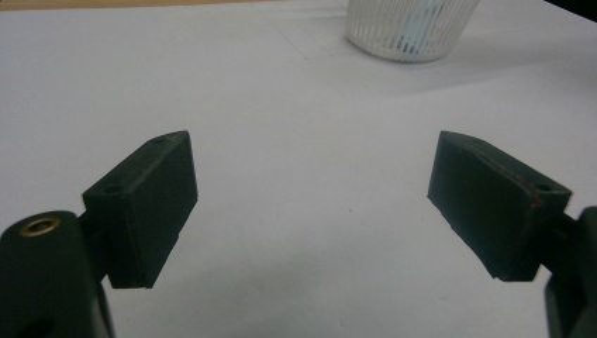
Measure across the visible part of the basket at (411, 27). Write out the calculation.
Physical size: about 12.1 cm
Edges: (345, 31), (462, 31)
Size in the image = 462 - 345 = 117 px
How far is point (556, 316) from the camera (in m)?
0.061
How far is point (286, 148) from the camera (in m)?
0.207
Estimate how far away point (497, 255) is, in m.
0.078
